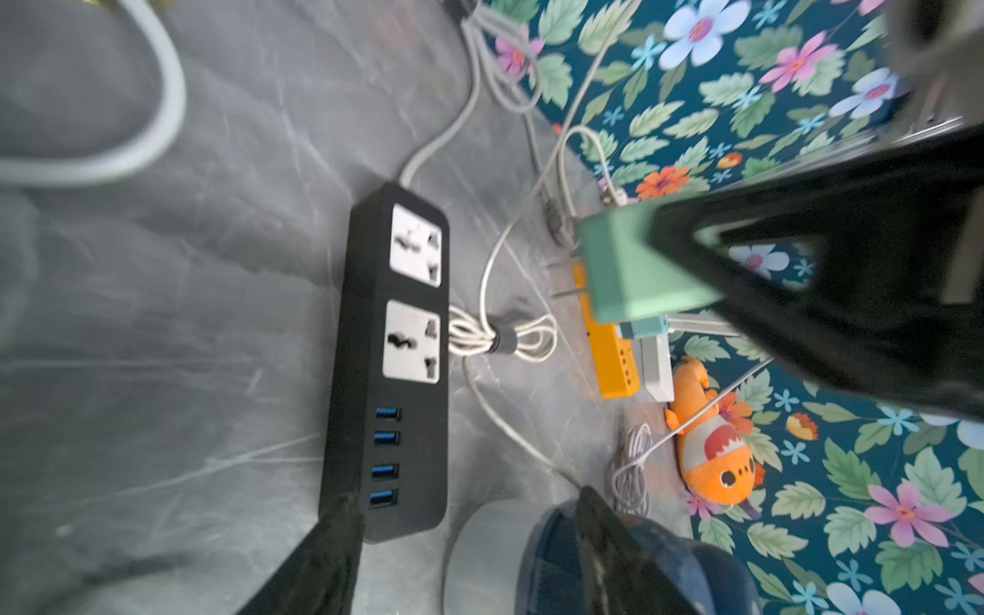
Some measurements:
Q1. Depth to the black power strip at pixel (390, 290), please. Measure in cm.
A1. Roughly 16.3 centimeters from the viewpoint.

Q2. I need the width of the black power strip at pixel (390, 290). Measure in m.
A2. I'd put it at 0.055 meters.

